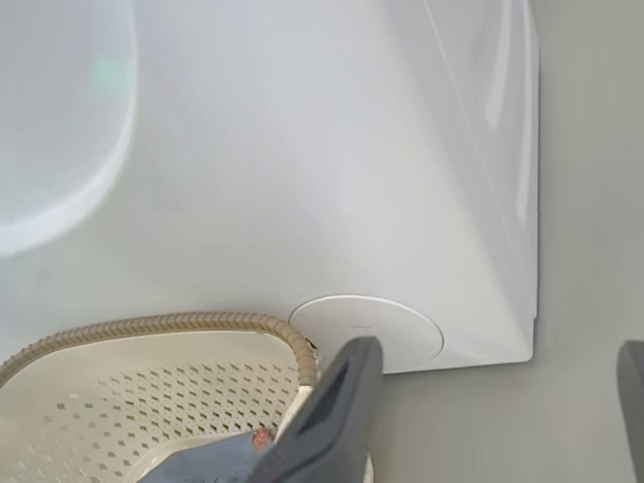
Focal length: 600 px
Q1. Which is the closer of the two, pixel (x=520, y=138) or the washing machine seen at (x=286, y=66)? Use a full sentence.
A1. Looking at pixel (x=520, y=138) and the washing machine seen at (x=286, y=66), what sits nearer the lens is the washing machine seen at (x=286, y=66).

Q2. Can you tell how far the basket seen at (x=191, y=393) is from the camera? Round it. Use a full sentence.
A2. From the lens, the basket seen at (x=191, y=393) is about 49 centimeters away.

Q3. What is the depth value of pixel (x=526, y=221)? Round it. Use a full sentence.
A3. The camera sees pixel (x=526, y=221) at a depth of 42 centimeters.

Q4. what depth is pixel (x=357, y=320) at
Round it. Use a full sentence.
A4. The range from the camera to pixel (x=357, y=320) is 40 centimeters.

